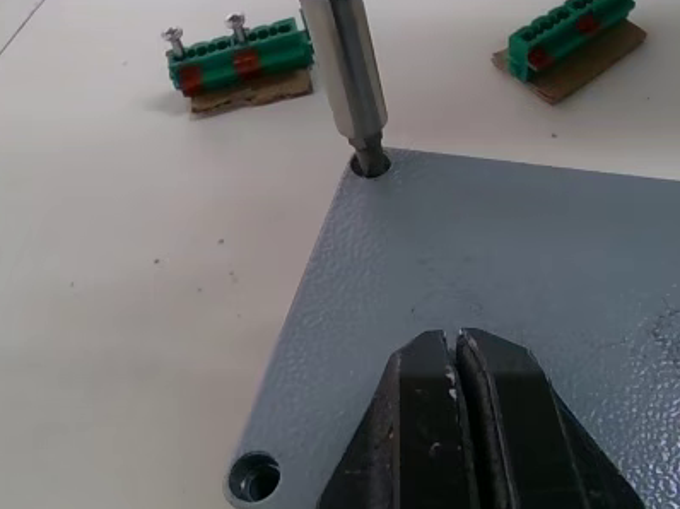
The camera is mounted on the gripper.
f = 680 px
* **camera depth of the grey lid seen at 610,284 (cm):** 10.8
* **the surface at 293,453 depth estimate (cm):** 10.0
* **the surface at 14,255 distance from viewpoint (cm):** 22.2
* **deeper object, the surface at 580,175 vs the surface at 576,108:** surface at 576,108
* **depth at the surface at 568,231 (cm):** 11.5
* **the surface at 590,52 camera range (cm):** 22.1
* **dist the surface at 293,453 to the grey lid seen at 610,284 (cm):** 5.8
